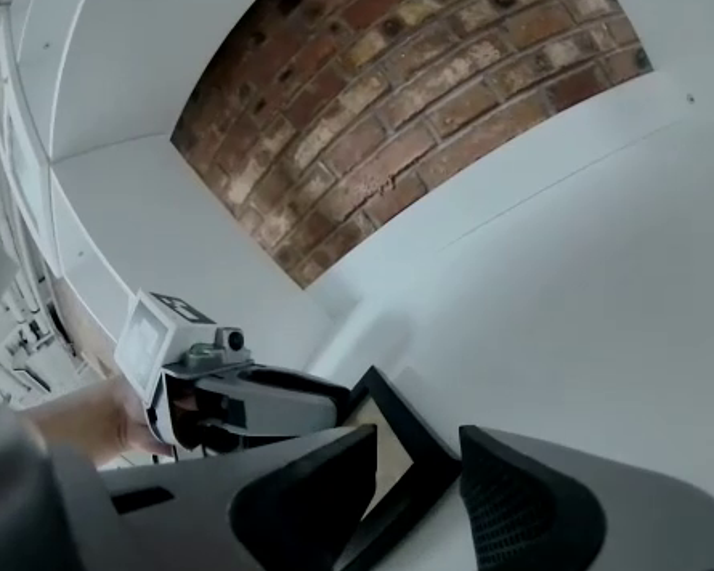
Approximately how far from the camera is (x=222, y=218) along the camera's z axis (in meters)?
0.419

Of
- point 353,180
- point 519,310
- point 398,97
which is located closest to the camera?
point 519,310

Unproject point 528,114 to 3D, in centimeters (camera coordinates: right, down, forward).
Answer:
(25.2, -28.3, 28.3)

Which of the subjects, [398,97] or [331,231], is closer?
[398,97]

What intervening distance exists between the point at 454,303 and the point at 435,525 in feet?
0.601

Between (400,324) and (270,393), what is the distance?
15.8 cm

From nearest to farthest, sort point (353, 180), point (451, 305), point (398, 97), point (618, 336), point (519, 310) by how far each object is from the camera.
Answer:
point (618, 336)
point (519, 310)
point (451, 305)
point (398, 97)
point (353, 180)

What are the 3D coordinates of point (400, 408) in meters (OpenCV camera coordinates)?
(0.030, 0.091, 0.164)

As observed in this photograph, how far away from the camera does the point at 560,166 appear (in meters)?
0.234

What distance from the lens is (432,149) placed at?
36.4 centimetres

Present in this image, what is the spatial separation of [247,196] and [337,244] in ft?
0.735

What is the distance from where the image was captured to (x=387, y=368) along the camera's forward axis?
226 mm

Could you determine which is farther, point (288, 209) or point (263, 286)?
point (288, 209)

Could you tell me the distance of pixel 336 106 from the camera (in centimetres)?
37.4

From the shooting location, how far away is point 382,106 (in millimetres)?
355

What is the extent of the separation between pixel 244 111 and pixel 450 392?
0.569 m

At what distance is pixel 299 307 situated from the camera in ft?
1.481

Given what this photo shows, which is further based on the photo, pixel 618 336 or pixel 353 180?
pixel 353 180

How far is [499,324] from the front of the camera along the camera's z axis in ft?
0.520

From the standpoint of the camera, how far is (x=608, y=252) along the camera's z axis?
0.386 feet

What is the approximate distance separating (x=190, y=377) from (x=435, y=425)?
0.597 feet

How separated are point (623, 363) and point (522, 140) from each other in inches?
11.93

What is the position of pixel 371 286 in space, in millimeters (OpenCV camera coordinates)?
(25, 1, 429)
